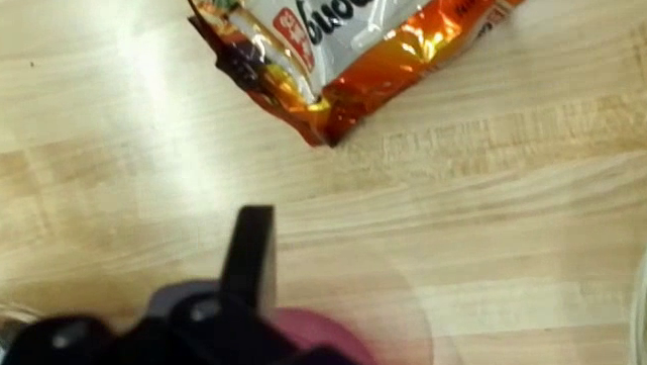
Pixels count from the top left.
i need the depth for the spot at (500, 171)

approx. 0.335 m

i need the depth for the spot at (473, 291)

approx. 0.357 m

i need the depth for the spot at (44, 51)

approx. 0.401 m

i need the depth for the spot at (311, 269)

approx. 0.384 m

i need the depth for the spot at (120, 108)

approx. 0.396 m

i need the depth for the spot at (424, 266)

approx. 0.361 m

